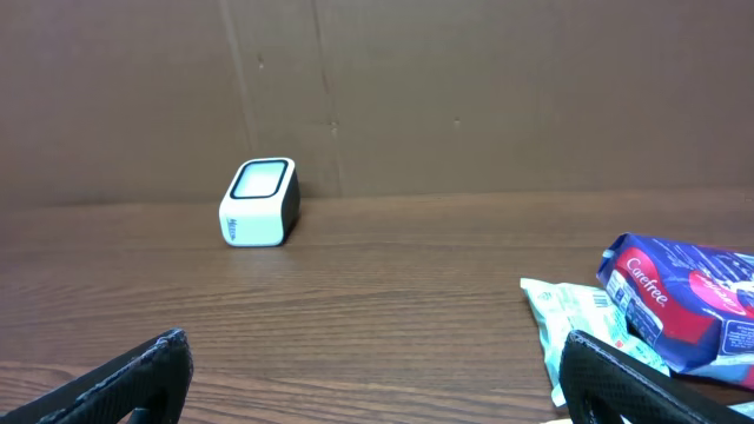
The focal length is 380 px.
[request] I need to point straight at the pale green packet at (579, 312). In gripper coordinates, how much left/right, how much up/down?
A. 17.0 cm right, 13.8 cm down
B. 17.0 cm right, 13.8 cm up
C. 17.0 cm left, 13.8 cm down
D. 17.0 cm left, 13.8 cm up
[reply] A
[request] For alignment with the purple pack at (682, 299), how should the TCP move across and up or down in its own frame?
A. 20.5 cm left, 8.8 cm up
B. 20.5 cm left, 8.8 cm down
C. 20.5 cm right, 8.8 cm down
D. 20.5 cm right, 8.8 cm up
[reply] C
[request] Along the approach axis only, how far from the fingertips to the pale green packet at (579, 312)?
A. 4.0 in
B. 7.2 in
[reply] B
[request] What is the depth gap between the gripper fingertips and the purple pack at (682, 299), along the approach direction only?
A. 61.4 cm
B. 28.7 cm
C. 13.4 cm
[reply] C
